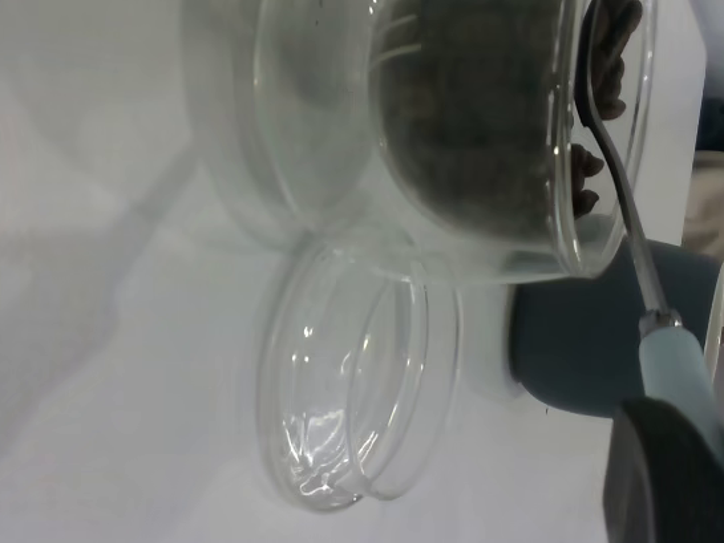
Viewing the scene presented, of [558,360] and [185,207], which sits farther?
[558,360]

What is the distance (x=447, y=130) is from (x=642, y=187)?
593mm

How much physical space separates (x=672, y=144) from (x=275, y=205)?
0.69 meters

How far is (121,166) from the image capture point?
17.0 centimetres

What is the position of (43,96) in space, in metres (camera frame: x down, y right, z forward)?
(-0.032, -0.058, 0.152)

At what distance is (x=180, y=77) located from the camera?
0.595 feet

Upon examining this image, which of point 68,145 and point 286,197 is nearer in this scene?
point 68,145

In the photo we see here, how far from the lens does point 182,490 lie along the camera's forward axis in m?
0.20

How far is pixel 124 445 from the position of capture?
0.601 feet

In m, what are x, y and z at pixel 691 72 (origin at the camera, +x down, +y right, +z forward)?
(-0.212, 0.350, 0.862)

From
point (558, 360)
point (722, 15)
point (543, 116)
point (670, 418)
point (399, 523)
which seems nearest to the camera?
point (670, 418)

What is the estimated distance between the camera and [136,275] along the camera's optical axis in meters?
0.18

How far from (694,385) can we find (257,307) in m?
0.12

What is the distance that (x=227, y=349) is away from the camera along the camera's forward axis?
21.0cm

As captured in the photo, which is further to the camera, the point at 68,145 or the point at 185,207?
the point at 185,207

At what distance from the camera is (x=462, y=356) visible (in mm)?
360

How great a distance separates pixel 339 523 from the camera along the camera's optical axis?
0.28m

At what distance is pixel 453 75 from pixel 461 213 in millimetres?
29

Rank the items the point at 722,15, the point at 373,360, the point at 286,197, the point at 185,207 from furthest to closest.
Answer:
1. the point at 722,15
2. the point at 373,360
3. the point at 286,197
4. the point at 185,207

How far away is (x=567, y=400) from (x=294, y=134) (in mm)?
241

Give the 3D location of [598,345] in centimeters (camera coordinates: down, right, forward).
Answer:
(3.5, 11.2, 38.3)

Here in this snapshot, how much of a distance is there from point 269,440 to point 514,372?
0.21m

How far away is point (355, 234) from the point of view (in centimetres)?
25.4
